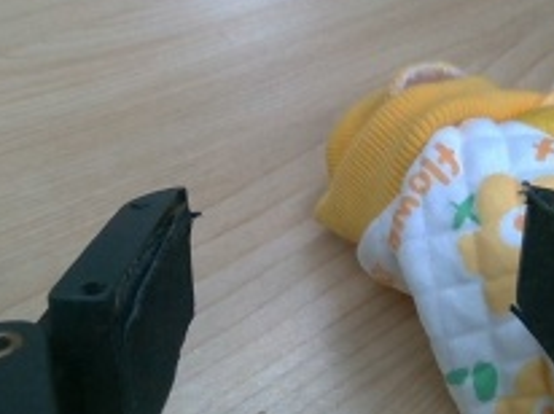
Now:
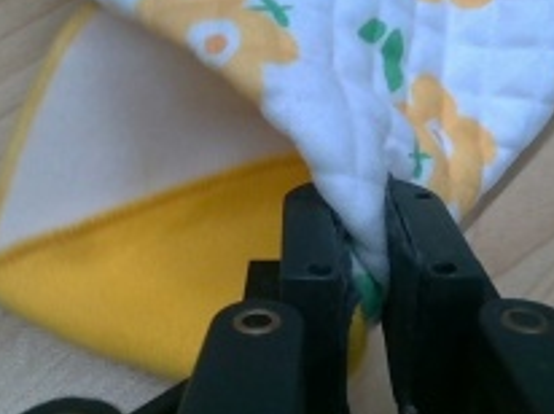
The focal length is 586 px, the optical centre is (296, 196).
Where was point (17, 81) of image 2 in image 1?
hidden
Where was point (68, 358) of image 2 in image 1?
out of view
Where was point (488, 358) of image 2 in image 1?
on the gripper
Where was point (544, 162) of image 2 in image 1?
out of view
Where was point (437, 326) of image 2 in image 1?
on the gripper
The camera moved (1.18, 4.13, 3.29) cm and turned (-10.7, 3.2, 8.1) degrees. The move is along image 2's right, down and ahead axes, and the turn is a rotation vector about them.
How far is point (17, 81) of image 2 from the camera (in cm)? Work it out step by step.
Match in image 1: hidden, so can't triangulate
Estimated depth ≈ 14.0 cm
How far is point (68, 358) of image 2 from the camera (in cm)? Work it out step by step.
Match in image 1: out of view, so can't triangulate
Estimated depth ≈ 11.5 cm
